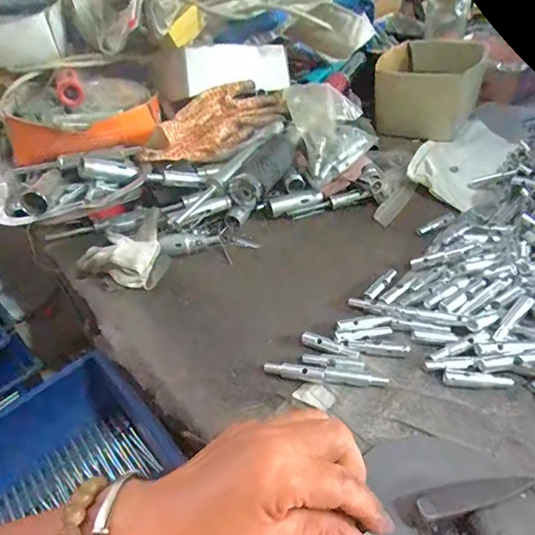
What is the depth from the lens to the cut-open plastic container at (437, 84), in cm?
71.0
